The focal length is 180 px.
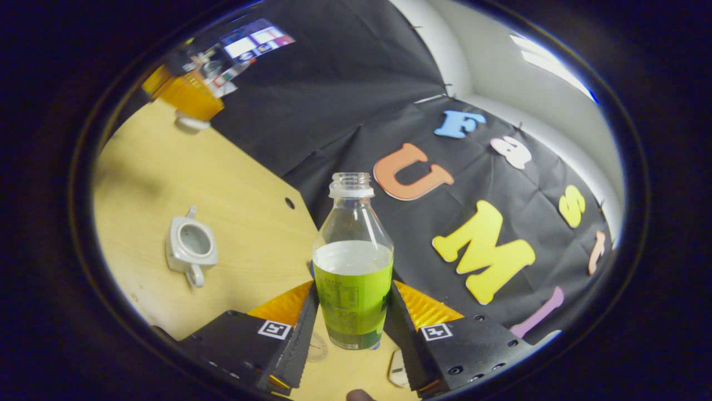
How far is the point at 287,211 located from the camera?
674 mm

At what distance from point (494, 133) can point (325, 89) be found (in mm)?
1059

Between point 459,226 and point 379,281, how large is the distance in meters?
0.598

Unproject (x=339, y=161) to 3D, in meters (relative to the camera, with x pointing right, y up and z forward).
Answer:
(-0.102, 0.267, 0.934)

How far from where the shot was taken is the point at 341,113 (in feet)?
3.036

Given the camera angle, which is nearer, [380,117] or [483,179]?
[483,179]

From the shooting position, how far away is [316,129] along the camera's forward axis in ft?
3.026

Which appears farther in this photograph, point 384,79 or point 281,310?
point 384,79

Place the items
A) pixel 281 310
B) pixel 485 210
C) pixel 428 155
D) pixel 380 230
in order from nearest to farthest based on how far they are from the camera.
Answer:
pixel 281 310 < pixel 380 230 < pixel 485 210 < pixel 428 155

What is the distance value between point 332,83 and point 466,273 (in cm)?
121.6

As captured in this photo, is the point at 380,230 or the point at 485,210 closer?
the point at 380,230

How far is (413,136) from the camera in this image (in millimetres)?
914

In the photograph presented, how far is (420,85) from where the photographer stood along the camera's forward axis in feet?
3.338

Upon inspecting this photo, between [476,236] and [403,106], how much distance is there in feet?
3.498

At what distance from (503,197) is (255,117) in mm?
1297

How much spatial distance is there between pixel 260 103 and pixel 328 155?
0.555m

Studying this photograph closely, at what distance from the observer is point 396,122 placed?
0.995 metres

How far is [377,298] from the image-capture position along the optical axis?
0.115 m

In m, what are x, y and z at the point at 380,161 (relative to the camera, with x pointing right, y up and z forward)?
(0.111, 0.245, 0.853)

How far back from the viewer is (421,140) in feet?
2.877

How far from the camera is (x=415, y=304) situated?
97 millimetres

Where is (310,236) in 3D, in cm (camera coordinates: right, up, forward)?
(-19.4, -14.5, 69.6)

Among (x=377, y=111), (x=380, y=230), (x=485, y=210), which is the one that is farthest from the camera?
(x=377, y=111)
